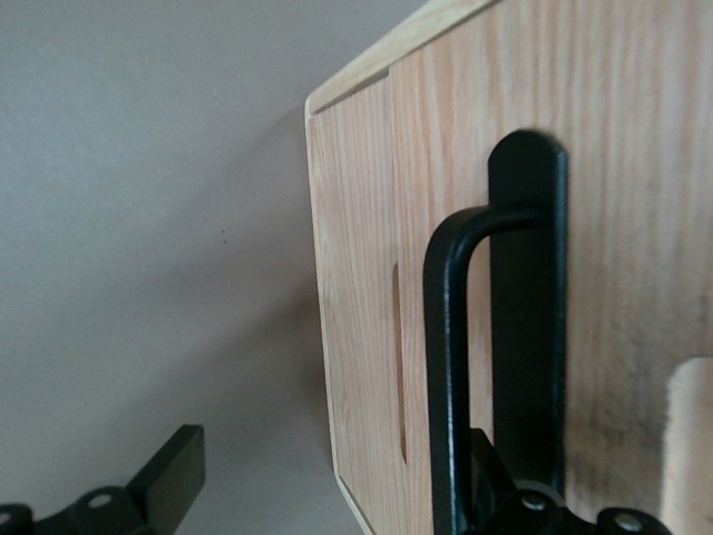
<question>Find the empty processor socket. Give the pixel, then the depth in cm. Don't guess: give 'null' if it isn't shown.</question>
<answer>null</answer>
